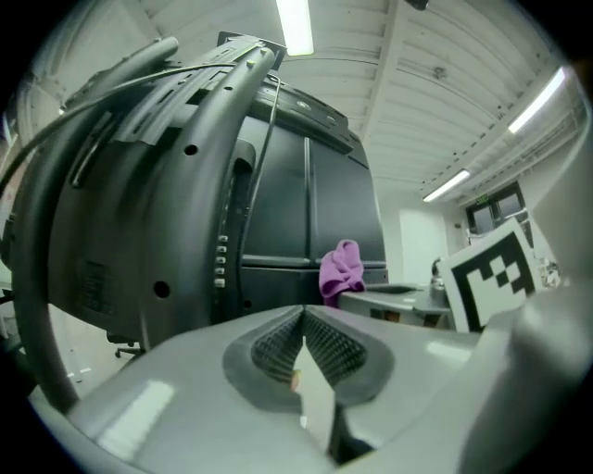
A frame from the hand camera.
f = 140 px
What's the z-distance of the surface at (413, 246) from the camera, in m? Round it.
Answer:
2.6 m
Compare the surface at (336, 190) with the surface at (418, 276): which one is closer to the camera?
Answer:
the surface at (336, 190)
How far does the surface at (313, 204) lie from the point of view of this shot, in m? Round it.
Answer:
0.3 m
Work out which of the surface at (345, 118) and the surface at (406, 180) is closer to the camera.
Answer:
the surface at (345, 118)
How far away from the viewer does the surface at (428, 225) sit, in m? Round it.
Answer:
2.6 m
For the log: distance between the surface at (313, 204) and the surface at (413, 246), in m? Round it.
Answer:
3.4 m
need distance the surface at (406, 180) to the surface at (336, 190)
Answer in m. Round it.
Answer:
3.2 m
